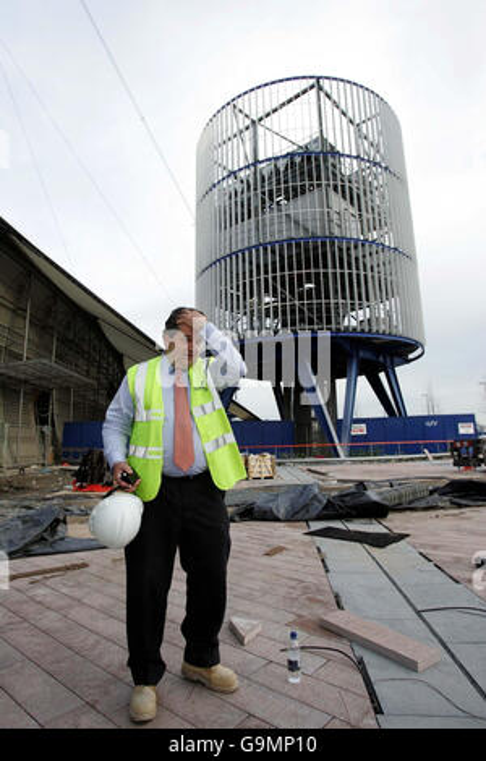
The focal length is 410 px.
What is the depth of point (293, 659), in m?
1.96
